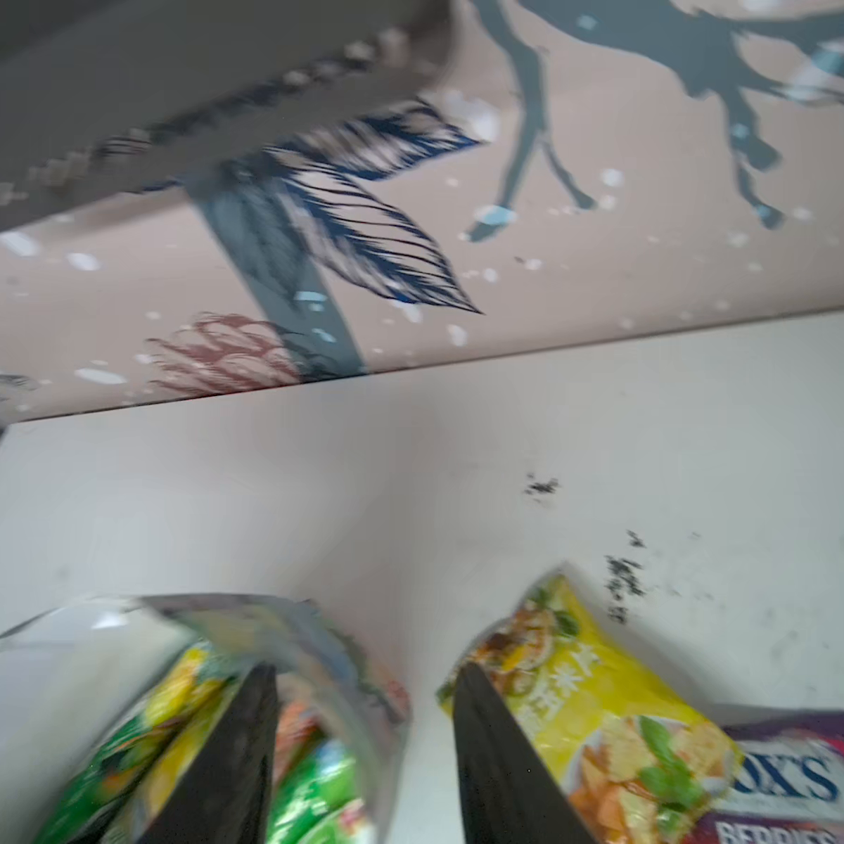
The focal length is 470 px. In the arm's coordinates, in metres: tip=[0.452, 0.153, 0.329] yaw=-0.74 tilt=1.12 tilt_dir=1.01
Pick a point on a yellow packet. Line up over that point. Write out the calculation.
Yellow packet: at (605, 702)
Spot straight below the gripper: (512, 747)
Error right in the image ≈ 0.065 m
Error up in the image ≈ 0.018 m
Image right, in the arm's axes = (cos(yaw), sin(yaw)) = (cos(-0.74), sin(-0.74)) = (0.738, -0.674)
Image up, in the arm's axes = (-sin(yaw), cos(yaw)) = (0.674, 0.738)
Move = error right * image right + error up * image up = 0.065 * (0.738, -0.674) + 0.018 * (0.674, 0.738) = (0.060, -0.031) m
Goal = tip + move = (0.452, 0.153) + (0.060, -0.031) = (0.512, 0.122) m
Length of the move = sqrt(0.060^2 + (-0.031)^2) = 0.068 m
Lined up before moving (within 0.02 m)? 0.068 >= 0.02, so no
